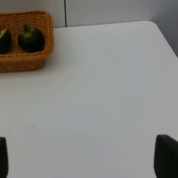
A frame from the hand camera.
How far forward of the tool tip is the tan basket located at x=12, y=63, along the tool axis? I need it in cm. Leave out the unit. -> 39.2
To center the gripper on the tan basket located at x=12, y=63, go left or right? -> left
